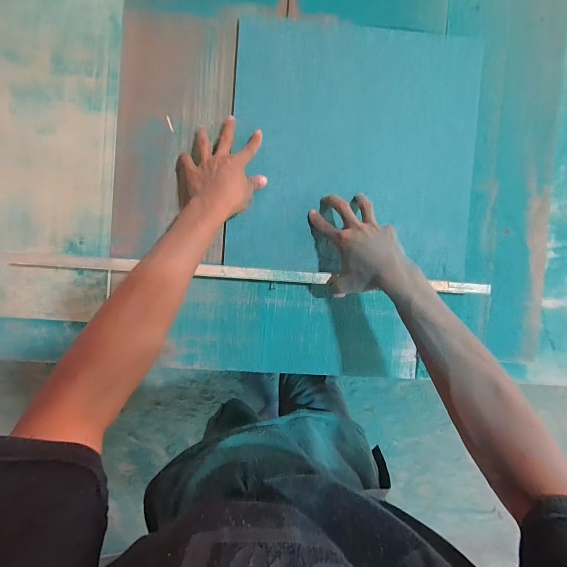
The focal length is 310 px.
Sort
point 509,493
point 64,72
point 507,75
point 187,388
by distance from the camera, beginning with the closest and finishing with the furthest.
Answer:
point 509,493 → point 64,72 → point 507,75 → point 187,388

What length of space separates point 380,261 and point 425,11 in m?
0.467

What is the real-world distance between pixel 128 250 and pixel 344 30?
494mm

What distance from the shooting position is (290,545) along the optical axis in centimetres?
25.4

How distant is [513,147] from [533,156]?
0.137 feet

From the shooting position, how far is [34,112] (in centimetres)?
47.5

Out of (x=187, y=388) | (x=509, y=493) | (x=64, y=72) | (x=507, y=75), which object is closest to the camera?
(x=509, y=493)

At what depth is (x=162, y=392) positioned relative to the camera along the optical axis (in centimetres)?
130.8

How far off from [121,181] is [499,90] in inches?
25.83

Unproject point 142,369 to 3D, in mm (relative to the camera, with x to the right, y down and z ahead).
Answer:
(-140, 85, 305)

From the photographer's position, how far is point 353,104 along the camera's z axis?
19.57 inches

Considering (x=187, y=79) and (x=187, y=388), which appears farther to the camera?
(x=187, y=388)

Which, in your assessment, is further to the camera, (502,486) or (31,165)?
(31,165)

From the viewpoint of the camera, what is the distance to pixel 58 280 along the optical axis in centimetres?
49.1

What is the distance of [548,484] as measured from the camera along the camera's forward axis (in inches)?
10.49

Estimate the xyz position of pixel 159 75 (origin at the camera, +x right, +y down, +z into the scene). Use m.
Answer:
(-0.197, -0.330, 0.489)

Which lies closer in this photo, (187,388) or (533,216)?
(533,216)

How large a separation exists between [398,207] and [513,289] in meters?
0.254

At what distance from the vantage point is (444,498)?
1.350m

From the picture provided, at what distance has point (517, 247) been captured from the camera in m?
0.538

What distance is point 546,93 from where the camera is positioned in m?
0.531

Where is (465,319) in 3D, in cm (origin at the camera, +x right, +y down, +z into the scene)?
(32.0, 6.2, 54.1)

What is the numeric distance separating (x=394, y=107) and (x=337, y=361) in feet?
1.416
